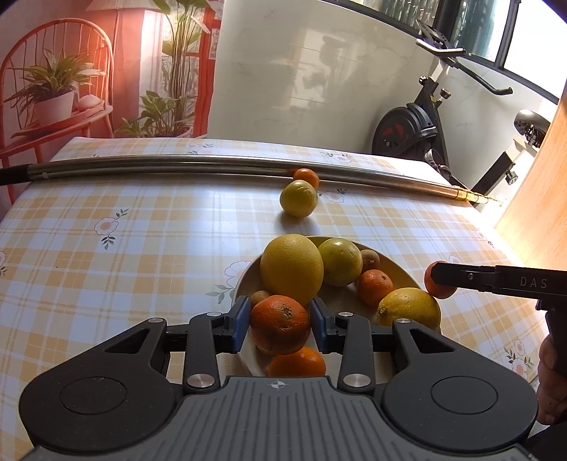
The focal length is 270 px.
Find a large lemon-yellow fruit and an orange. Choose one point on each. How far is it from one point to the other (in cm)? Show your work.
Large lemon-yellow fruit: pixel (290, 261), depth ≈ 20.9 cm
Orange: pixel (280, 328), depth ≈ 12.6 cm
Gap across the image ≈ 2.8 cm
Depth gap = 20.9 - 12.6 = 8.3 cm
Distance = √(gap across the image² + depth gap²) = √(2.8² + 8.3²) = 8.8 cm
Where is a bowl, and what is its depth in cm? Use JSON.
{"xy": [339, 300], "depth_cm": 24.9}
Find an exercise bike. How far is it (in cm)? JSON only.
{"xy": [410, 132], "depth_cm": 113.6}
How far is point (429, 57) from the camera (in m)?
1.153
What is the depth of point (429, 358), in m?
0.063
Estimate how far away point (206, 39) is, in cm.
82.9
